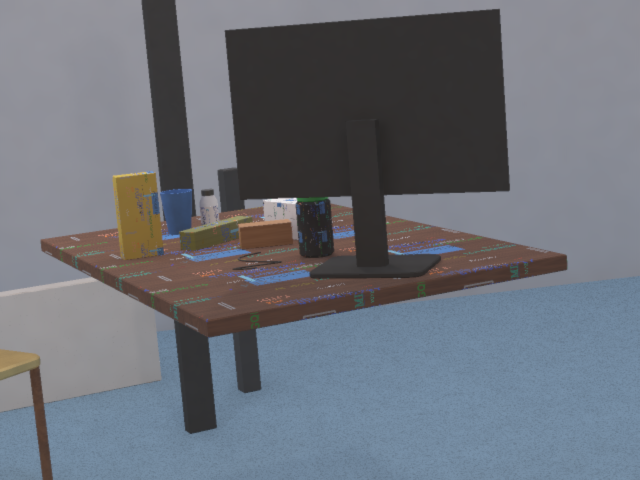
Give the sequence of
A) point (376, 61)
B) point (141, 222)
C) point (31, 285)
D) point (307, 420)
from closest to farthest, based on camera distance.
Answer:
1. point (376, 61)
2. point (141, 222)
3. point (307, 420)
4. point (31, 285)

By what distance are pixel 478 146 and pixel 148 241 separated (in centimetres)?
79.1

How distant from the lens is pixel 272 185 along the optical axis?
99.22 inches

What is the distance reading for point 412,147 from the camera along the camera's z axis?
241.8 cm

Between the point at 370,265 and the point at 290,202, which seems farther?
the point at 290,202

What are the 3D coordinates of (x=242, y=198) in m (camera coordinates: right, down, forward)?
(-0.148, -0.079, 2.545)

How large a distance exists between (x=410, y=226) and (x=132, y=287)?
2.260ft

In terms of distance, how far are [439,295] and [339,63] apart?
3.597 meters

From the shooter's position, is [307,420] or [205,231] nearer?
[205,231]

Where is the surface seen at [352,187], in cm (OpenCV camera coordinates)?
(6.0, -9.6, 244.2)

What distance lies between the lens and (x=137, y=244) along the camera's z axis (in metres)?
2.798

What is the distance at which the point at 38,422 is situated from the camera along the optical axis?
3.609 meters

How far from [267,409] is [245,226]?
1.809 meters

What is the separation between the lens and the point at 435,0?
5737mm

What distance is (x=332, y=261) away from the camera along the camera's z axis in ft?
8.339

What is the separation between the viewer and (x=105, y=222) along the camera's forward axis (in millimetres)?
5661

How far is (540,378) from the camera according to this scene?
4609 millimetres

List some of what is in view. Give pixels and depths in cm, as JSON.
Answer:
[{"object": "monitor", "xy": [370, 119], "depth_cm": 242.7}, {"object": "box", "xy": [138, 215], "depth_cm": 279.1}]
